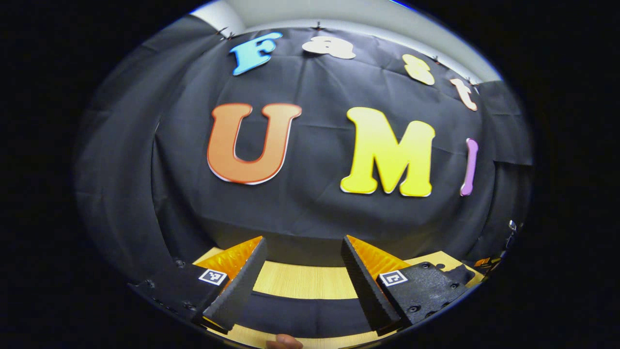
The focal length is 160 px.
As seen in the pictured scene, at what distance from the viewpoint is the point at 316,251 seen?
43.0cm

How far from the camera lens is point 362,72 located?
0.43 meters

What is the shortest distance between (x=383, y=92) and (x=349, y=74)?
14.0cm

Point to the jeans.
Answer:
(310, 314)

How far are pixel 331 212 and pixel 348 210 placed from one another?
48mm

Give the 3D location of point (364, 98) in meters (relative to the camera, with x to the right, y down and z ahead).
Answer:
(0.183, -0.294, 0.425)

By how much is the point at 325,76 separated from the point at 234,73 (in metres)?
0.38

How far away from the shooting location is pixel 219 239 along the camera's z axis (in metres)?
0.45

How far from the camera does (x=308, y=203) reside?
41.7 cm

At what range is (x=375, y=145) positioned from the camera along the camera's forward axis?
41.5cm

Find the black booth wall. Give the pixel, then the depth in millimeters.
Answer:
(314, 208), 416 millimeters

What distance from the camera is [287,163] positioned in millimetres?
426

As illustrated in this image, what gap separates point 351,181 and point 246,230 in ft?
1.14

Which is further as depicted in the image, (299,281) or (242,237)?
(242,237)

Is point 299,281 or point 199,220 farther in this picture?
point 199,220

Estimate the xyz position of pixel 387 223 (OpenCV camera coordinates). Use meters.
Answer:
(0.243, 0.164, 0.414)

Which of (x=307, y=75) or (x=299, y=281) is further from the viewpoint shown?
(x=307, y=75)

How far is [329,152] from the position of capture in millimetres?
425

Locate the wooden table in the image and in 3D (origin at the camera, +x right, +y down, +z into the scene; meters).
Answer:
[305,283], at (-0.010, 0.361, 0.358)

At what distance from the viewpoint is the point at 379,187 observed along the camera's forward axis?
41.6cm
